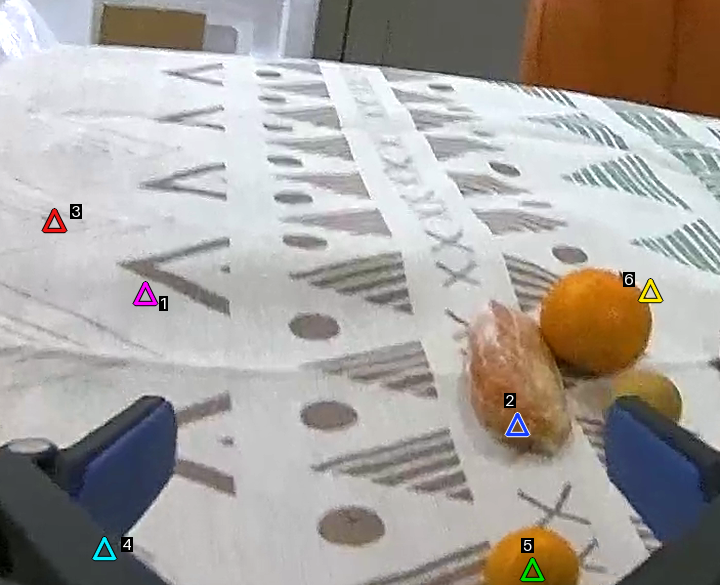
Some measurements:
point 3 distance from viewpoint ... 31 cm.
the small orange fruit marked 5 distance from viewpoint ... 18 cm.
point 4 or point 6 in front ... Point 4.
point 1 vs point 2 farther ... Point 1.
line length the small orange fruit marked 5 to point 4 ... 13 cm.
